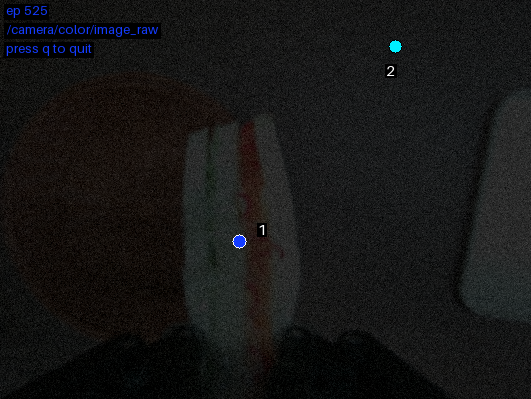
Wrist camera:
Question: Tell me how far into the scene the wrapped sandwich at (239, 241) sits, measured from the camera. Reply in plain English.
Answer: Roughly 122 mm.

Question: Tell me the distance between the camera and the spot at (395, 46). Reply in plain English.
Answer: 367 mm.

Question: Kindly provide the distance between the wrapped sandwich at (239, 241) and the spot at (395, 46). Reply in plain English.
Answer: Just about 350 mm.

